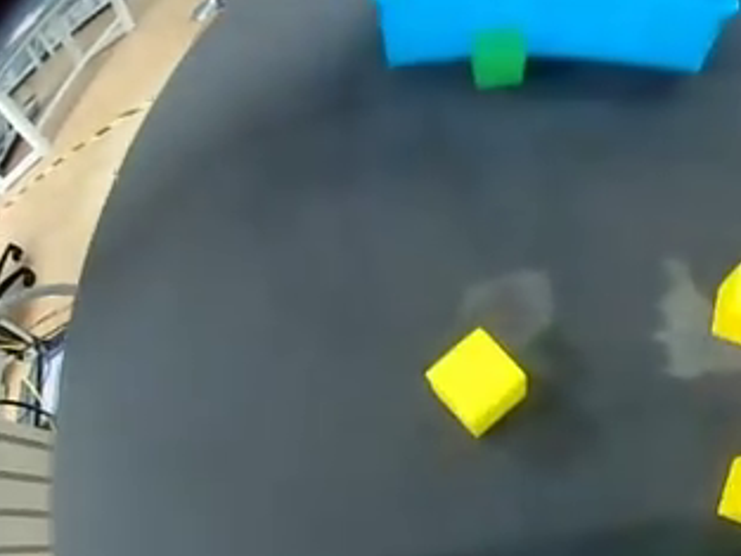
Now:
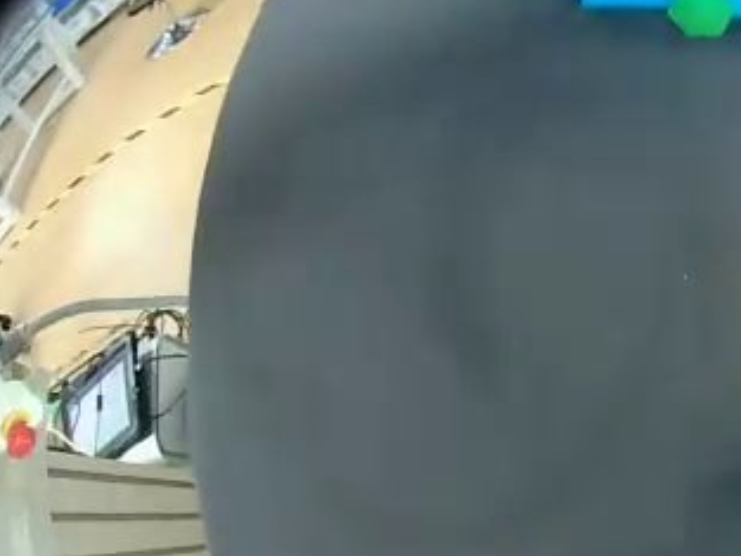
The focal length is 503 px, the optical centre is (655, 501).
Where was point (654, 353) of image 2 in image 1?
[307, 444]
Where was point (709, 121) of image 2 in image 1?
[449, 190]
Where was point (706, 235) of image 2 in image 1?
[386, 323]
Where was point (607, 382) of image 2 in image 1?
[269, 465]
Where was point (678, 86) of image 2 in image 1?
[440, 151]
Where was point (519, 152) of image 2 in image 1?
[274, 238]
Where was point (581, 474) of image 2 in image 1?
[242, 540]
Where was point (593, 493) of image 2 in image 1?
out of view
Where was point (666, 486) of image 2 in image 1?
out of view
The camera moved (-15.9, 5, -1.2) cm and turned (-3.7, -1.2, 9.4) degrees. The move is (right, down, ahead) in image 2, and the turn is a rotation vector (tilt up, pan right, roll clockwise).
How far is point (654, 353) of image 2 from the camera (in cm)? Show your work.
Same point in image 1: (307, 444)
Lens distortion: too large to triangulate
Estimated depth ≈ 20.4 cm
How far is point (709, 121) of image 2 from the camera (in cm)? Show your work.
Same point in image 1: (449, 190)
Lens distortion: too large to triangulate
Estimated depth ≈ 21.4 cm
